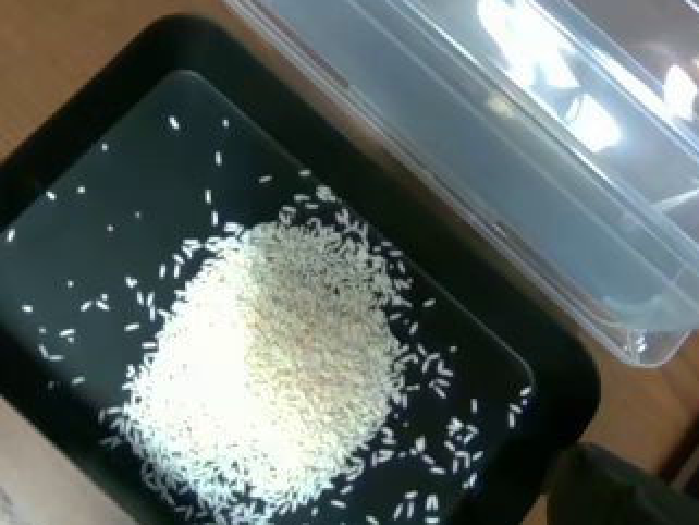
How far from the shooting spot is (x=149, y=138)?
1.134 feet

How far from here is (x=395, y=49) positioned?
1.035 feet

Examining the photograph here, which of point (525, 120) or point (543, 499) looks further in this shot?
point (543, 499)

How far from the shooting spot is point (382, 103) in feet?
1.207

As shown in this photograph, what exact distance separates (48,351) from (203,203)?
102 millimetres

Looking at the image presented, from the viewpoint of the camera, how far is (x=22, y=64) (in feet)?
1.113

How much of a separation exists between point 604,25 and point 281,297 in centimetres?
23.3

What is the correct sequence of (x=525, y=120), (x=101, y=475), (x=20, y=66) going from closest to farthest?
(x=525, y=120), (x=101, y=475), (x=20, y=66)

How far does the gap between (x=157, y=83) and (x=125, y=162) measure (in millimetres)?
46

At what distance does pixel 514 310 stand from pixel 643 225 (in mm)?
86

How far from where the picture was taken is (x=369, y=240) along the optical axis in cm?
36.5

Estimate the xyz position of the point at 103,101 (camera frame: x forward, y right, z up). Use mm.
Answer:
(327, -119, 78)

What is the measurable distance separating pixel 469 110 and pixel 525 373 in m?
0.140

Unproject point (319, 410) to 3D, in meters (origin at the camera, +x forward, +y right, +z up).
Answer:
(0.342, -0.016, -0.070)

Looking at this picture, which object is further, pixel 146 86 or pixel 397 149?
pixel 397 149

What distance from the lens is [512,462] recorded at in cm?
36.0

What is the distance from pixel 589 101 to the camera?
1.352 feet

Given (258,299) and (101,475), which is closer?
(101,475)

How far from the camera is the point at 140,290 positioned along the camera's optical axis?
13.00 inches

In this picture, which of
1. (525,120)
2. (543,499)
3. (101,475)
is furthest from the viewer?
(543,499)

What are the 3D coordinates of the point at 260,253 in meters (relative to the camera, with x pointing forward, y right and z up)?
(0.349, -0.045, 0.005)

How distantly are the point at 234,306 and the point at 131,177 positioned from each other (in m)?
0.082

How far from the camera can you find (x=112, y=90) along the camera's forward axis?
32.8cm
